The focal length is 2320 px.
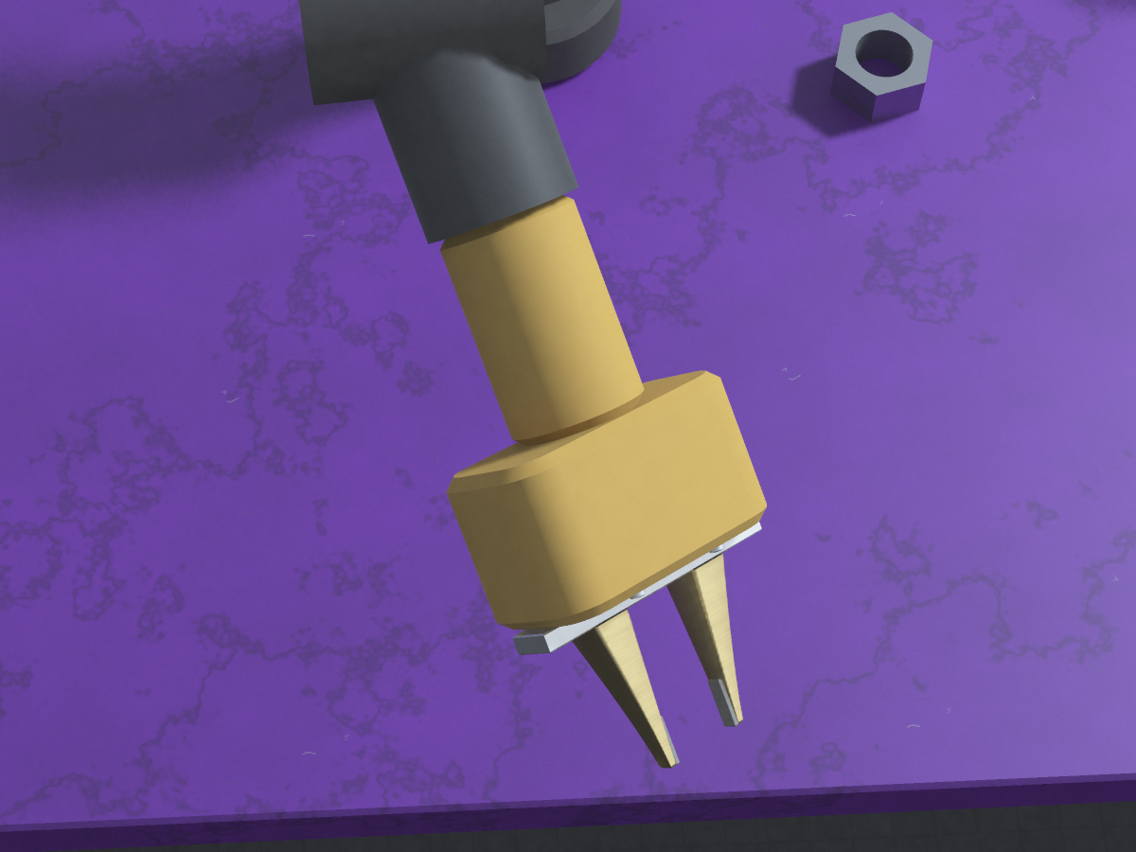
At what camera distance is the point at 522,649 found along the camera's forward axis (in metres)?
0.665

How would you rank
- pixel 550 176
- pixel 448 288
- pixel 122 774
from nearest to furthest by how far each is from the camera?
pixel 550 176 → pixel 122 774 → pixel 448 288

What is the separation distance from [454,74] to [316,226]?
0.328 m

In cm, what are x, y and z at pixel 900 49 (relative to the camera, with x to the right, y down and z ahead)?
(14.3, -16.2, 99.4)

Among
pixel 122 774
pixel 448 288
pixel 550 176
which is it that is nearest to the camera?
pixel 550 176

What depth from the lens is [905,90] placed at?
0.976m

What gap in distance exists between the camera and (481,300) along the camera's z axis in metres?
0.661

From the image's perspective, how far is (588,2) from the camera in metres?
0.975

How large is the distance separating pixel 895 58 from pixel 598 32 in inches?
5.12

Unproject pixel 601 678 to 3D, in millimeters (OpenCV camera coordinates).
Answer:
(10, 74, 681)

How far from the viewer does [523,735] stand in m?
0.863

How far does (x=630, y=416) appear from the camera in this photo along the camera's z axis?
2.187 ft

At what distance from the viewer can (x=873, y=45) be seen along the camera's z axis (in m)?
0.997

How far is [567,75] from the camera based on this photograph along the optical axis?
39.12 inches

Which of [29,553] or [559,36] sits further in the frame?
[559,36]

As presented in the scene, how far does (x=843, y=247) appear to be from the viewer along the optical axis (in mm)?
962

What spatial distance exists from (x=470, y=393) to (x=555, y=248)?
0.906 feet

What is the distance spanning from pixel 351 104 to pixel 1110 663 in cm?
39.2

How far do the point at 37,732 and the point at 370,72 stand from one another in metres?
0.334

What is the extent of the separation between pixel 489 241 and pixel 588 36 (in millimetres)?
344

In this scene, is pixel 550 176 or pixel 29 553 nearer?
pixel 550 176

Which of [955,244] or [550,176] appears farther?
[955,244]

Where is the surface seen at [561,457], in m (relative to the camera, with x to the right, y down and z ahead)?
(-0.002, 0.009, 0.647)
